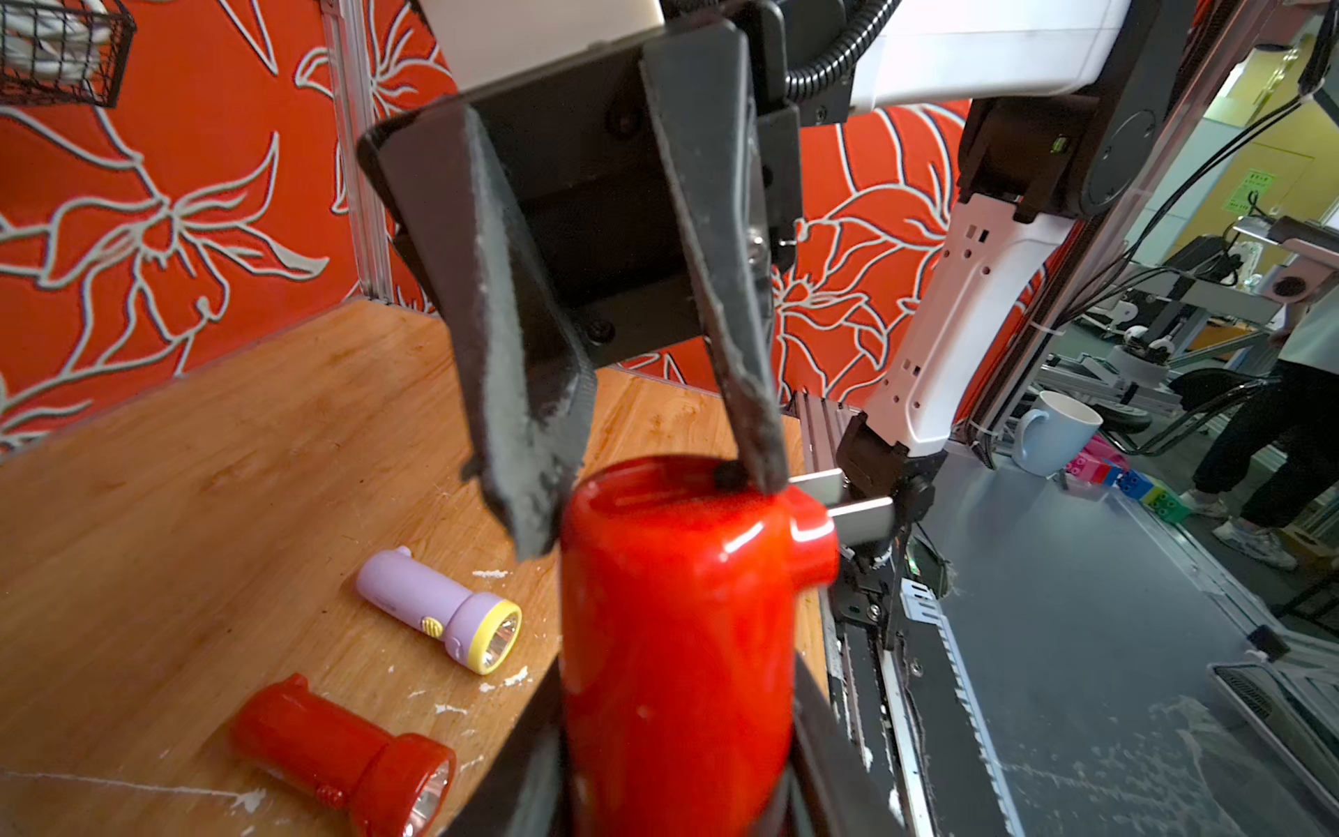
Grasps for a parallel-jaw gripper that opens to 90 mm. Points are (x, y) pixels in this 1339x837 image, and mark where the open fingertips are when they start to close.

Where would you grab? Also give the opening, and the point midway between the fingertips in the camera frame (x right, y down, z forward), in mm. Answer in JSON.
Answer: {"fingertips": [[389, 652], [462, 580]], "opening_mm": 66, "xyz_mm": [-187, 147, 352]}

